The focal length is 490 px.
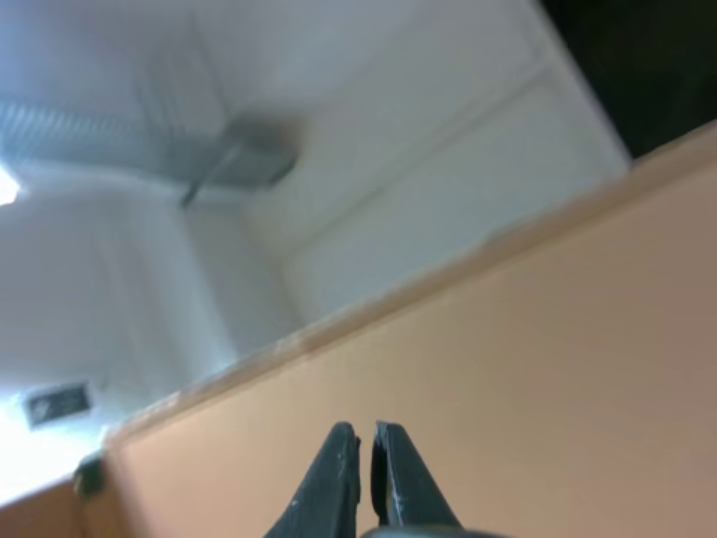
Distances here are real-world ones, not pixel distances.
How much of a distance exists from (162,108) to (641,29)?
237.0 centimetres

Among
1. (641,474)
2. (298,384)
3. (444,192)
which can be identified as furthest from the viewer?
(444,192)

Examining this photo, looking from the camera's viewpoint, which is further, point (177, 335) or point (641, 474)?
point (177, 335)

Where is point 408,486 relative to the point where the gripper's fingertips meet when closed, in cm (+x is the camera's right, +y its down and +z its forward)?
(0.5, -0.5, -2.8)

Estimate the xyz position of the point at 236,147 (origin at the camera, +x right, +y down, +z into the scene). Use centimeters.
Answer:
(-67.2, -67.5, 269.6)

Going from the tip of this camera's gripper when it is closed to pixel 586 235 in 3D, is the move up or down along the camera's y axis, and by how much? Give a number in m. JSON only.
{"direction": "up", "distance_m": 0.069}

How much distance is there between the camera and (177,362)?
266.1 centimetres

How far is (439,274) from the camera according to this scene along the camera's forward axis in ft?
1.898

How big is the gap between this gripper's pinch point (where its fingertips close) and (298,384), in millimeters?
614

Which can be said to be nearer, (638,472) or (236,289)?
(638,472)

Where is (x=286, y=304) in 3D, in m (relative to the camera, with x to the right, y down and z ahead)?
(-0.448, 0.217, 3.033)

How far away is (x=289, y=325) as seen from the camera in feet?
9.782

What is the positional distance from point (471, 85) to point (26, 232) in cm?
232.6

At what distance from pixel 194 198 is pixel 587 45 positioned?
88.71 inches

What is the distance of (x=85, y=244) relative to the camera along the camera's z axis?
2.619m

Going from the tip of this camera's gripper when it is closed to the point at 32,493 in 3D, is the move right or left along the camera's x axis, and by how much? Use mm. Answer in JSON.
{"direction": "left", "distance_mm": 531}

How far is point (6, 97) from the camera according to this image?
6.608 ft

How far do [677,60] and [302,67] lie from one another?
1739mm

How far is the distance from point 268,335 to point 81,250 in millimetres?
1093

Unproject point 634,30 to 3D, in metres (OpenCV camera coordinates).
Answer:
(1.172, -1.014, 2.006)

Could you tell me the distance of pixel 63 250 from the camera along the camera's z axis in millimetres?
2542

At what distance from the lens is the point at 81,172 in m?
2.460

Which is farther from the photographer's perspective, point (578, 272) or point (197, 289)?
point (197, 289)

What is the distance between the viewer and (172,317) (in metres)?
2.736

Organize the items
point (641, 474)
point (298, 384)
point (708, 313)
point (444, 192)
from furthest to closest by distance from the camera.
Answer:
point (444, 192) > point (298, 384) > point (641, 474) > point (708, 313)

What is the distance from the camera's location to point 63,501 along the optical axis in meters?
0.819

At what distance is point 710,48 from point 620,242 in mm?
1985
